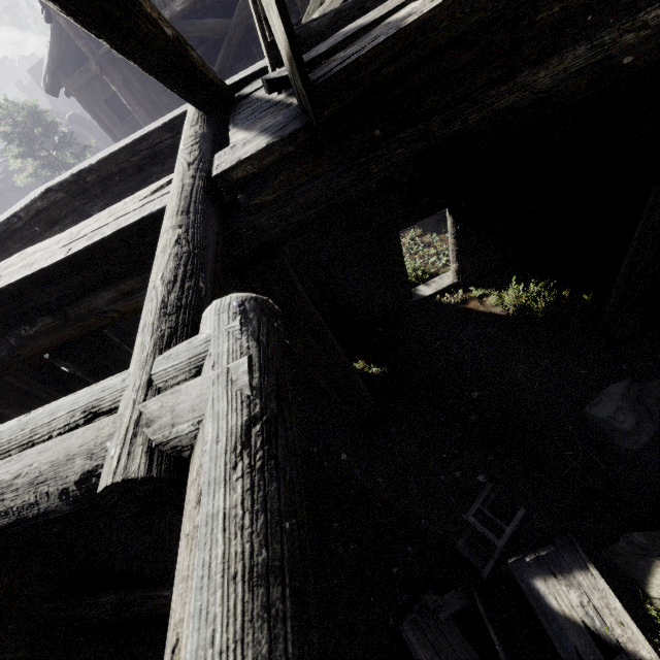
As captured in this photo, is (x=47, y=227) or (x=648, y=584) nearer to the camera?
(x=648, y=584)

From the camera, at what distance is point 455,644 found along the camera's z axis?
14.5 ft

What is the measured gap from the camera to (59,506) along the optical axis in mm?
1331

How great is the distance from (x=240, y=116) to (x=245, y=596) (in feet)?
13.4

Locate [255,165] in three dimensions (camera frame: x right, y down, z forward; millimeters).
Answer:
(-569, -1252, 2512)

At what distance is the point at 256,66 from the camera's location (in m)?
4.20

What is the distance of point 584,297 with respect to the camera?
686cm

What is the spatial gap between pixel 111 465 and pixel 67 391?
599 centimetres

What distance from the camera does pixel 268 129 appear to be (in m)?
2.58

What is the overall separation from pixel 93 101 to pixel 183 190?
16489mm

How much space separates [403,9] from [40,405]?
6.81 meters

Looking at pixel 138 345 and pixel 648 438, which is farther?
pixel 648 438

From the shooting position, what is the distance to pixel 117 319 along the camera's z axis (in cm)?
337

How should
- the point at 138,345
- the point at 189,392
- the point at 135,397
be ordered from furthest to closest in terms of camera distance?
the point at 138,345 > the point at 135,397 > the point at 189,392

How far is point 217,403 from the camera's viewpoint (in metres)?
1.17

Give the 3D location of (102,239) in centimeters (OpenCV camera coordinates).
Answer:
(-189, -75, 274)

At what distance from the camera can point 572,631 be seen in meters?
3.99

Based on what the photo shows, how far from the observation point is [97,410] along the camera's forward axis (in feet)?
4.76

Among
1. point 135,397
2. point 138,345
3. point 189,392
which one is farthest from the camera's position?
point 138,345

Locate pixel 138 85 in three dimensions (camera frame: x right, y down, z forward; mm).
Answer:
(-7862, -10066, 13562)

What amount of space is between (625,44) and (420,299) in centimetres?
598

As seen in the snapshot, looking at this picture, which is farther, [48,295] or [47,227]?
[47,227]

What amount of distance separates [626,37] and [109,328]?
836 cm
